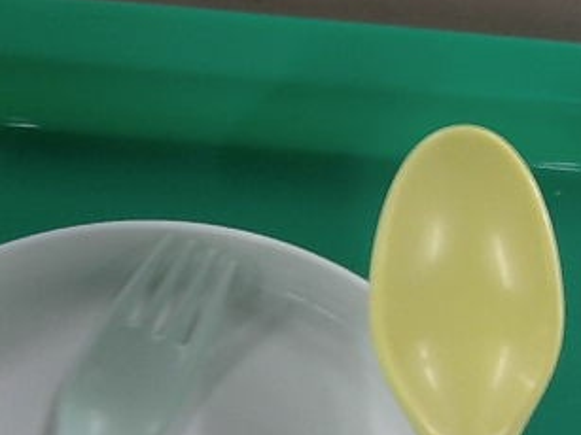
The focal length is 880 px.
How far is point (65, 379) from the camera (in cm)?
20.7
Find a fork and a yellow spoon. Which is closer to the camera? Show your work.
Fork: pixel (125, 392), depth: about 20.0 cm
Yellow spoon: pixel (466, 265), depth: about 15.9 cm
Compare the depths: 15.9 < 20.0
Answer: yellow spoon
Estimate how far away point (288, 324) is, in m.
0.212
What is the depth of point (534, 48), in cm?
19.8
